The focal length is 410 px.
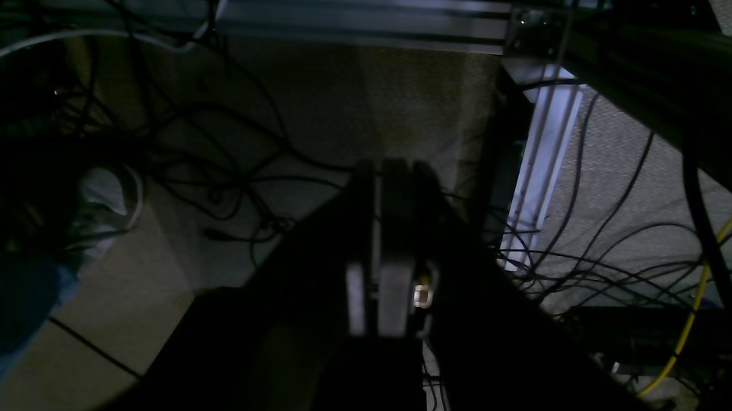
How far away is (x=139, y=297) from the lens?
0.954 metres

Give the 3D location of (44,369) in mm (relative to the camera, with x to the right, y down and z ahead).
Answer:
(-910, 464, 1173)

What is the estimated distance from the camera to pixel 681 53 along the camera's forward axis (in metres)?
0.253

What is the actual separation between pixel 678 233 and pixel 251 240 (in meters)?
0.814

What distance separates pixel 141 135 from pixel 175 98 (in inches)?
4.17

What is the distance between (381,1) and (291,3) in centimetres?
11.5

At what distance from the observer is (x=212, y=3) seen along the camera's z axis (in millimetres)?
535

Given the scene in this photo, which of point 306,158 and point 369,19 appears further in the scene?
point 306,158

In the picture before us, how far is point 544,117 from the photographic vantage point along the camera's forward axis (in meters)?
0.569

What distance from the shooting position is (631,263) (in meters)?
0.770

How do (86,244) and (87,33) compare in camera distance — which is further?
(86,244)

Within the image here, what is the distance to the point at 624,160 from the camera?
67.4cm

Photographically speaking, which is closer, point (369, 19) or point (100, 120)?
point (369, 19)

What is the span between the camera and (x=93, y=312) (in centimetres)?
100.0

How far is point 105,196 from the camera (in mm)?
770

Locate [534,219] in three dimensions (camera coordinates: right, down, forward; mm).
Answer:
(277, 23, 660)

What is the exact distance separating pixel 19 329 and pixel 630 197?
103.3cm

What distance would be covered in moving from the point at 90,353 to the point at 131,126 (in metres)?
0.726

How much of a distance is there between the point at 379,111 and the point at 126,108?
0.436 metres

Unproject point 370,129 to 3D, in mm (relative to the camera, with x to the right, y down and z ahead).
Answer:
(9, -124, 676)

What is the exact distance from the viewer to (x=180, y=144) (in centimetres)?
74.2
